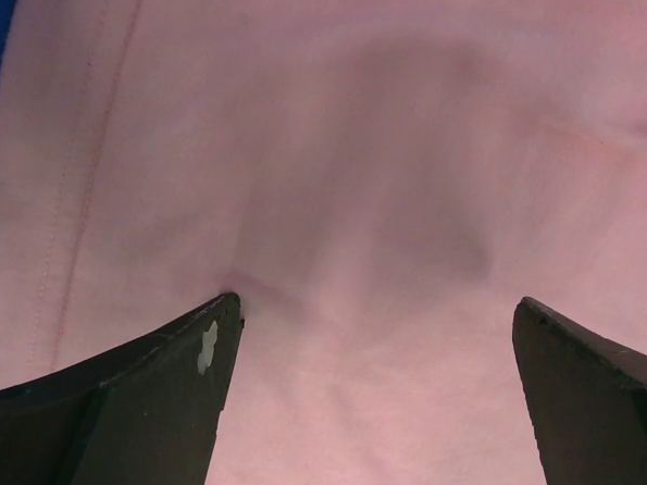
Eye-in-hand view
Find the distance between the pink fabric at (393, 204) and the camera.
14.6 centimeters
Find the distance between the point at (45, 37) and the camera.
12.1 centimeters
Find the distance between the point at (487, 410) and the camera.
18.7 centimeters
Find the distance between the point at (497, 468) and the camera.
20.3 centimeters
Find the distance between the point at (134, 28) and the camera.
12.1 centimeters
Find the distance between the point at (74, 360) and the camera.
15.8 centimeters
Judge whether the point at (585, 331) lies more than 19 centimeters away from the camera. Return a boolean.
False
